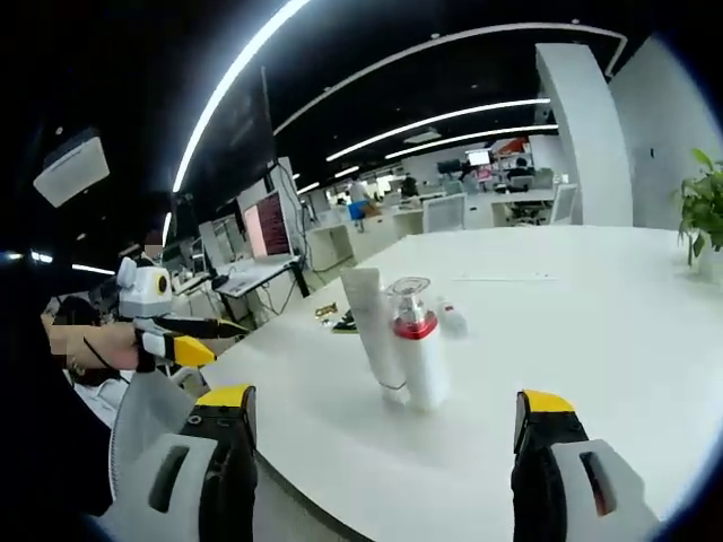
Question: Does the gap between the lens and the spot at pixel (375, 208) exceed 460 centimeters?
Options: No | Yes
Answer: No

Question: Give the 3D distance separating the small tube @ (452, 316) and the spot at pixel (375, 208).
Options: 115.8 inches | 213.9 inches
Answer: 115.8 inches

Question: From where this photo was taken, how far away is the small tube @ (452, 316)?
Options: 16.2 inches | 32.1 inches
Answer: 16.2 inches

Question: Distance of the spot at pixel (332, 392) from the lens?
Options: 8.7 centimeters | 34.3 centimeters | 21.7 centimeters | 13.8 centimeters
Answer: 34.3 centimeters

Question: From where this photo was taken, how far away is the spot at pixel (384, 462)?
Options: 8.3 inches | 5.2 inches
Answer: 8.3 inches

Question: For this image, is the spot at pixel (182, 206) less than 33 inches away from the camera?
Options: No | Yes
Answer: No

